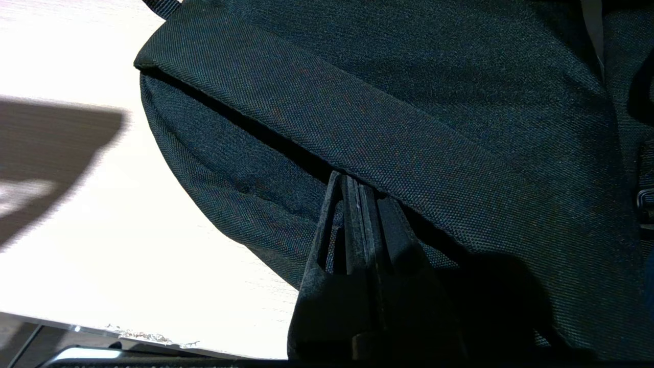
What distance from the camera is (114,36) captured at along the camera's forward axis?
1.072 ft

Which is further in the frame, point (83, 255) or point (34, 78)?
point (34, 78)

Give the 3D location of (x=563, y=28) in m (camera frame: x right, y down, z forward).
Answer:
(0.123, -0.083, 0.172)

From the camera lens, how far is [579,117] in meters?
0.149

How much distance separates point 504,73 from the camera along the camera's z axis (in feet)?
0.530

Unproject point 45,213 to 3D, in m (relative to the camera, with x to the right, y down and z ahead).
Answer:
(-0.190, 0.018, 0.219)

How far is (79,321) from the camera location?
7.21 inches

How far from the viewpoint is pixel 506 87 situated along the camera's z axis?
0.159 m

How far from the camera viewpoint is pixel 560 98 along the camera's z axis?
0.153 meters

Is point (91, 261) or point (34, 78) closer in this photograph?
point (91, 261)

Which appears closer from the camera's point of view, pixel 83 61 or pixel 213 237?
pixel 213 237

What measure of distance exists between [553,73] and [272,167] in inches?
5.62

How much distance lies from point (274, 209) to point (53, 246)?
0.164 m

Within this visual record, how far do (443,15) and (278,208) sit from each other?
13.4cm

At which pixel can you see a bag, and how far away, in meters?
[434,101], 0.157 meters

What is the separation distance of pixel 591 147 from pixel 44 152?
0.345 m

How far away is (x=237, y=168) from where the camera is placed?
147 millimetres

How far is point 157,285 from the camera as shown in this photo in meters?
0.194
